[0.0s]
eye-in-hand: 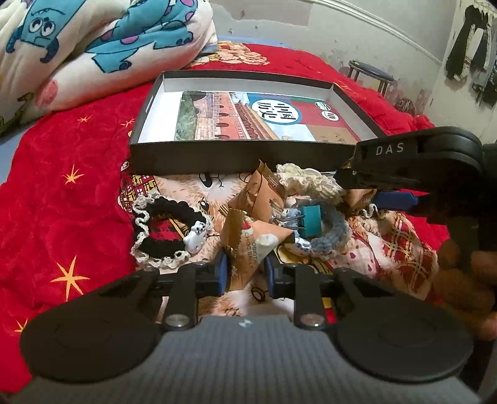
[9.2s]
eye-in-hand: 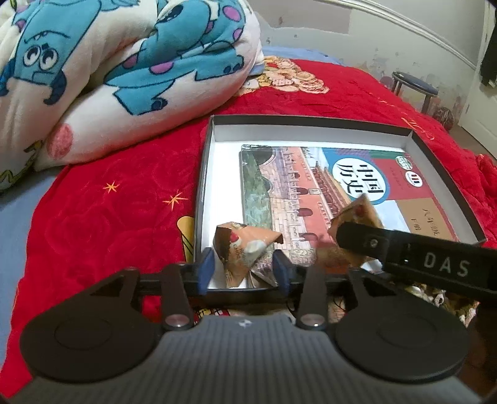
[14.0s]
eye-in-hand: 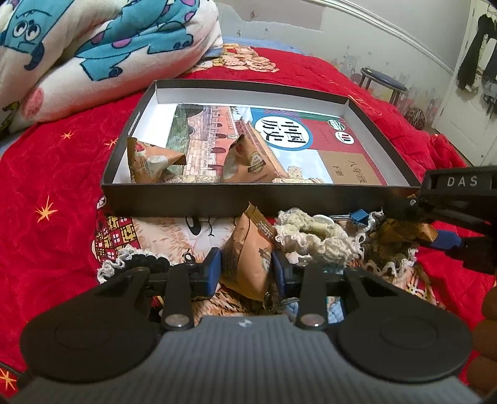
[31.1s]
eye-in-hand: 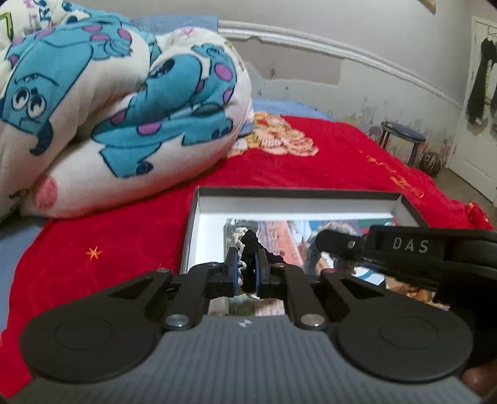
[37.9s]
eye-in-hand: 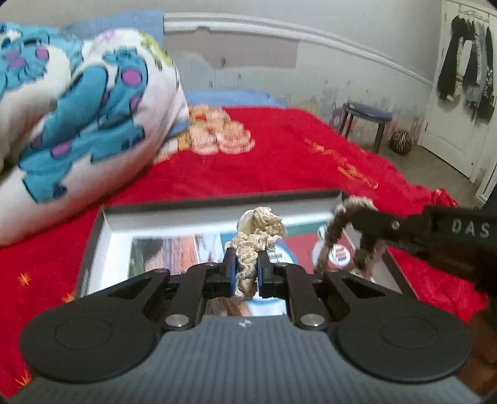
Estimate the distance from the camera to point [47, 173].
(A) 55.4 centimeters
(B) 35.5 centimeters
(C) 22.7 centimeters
(C) 22.7 centimeters

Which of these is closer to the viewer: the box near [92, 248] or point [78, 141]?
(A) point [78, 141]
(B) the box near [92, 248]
(B) the box near [92, 248]

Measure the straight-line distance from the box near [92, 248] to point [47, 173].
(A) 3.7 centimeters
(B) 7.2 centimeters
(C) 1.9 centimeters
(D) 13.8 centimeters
(D) 13.8 centimeters

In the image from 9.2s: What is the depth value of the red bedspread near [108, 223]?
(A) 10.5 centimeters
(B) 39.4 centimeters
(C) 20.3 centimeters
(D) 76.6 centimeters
(C) 20.3 centimeters

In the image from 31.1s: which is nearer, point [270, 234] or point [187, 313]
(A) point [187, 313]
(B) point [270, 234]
(A) point [187, 313]

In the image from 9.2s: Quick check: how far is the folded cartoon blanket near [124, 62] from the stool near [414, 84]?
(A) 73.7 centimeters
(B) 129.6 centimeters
(B) 129.6 centimeters

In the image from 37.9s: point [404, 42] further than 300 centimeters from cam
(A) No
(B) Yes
(A) No

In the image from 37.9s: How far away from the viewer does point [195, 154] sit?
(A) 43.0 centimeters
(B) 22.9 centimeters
(A) 43.0 centimeters

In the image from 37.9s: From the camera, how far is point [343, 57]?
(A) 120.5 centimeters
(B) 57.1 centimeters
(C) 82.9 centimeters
(A) 120.5 centimeters

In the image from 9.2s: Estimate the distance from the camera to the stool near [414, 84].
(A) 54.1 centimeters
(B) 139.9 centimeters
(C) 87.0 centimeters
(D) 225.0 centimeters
(C) 87.0 centimeters

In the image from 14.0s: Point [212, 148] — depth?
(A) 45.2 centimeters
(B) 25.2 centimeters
(B) 25.2 centimeters

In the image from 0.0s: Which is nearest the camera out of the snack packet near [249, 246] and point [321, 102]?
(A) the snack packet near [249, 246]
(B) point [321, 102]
(A) the snack packet near [249, 246]

